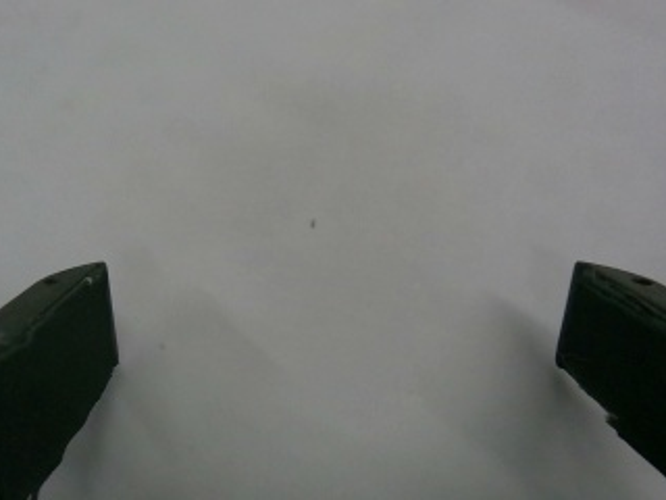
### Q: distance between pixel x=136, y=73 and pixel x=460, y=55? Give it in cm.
9.7 cm

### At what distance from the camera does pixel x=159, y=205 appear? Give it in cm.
11.4 cm

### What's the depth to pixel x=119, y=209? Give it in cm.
11.3 cm

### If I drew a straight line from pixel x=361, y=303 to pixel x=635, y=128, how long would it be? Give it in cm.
9.4 cm

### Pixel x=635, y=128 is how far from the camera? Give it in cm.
13.3 cm

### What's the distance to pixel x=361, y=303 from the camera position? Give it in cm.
10.7 cm

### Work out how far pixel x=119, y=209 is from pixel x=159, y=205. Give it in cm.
1.0 cm

